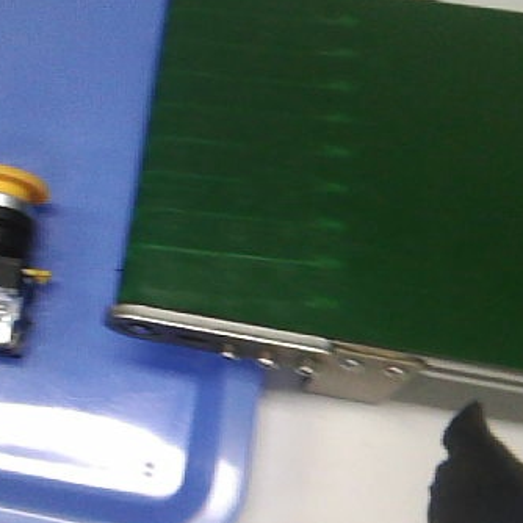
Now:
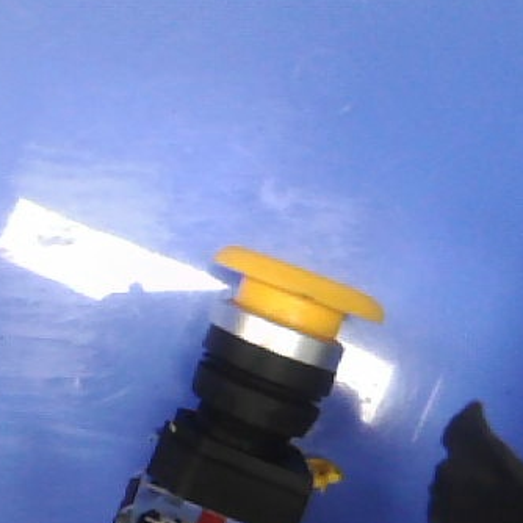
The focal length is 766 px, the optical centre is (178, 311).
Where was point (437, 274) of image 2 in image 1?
[89, 178]
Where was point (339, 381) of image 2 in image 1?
[51, 239]
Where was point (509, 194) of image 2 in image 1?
[116, 135]
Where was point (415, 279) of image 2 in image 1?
[79, 182]
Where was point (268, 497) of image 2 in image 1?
[4, 271]
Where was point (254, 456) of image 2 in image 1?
out of view
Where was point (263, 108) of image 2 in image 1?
out of view
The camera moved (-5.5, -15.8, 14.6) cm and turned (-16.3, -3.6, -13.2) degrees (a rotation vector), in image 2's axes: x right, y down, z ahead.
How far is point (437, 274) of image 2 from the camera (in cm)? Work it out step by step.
In image 1: (89, 178)
Lens distortion: small
Without the rotation = (89, 178) rotated by (16.3, 3.6, 13.2) degrees = (193, -76)
Parallax in y = -76 - 274 = -350 px
Pixels from centre = -76 - 311 = -387 px
Depth = (focal length * move down - pixels from centre * move ahead) / parallax = (766 * (-15.8) - (-387) * 14.6) / (-350) = (-12102.8 - (-5650.2)) / (-350) = -6452.6 / (-350) = 18.4 cm
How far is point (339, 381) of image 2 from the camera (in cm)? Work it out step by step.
In image 1: (51, 239)
Lens distortion: small
Without the rotation = (51, 239) rotated by (16.3, 3.6, 13.2) degrees = (140, -14)
Parallax in y = -14 - 381 = -395 px
Pixels from centre = -14 - 311 = -325 px
Depth = (focal length * move down - pixels from centre * move ahead) / parallax = (766 * (-15.8) - (-325) * 14.6) / (-395) = (-12102.8 - (-4745)) / (-395) = -7357.8 / (-395) = 18.6 cm
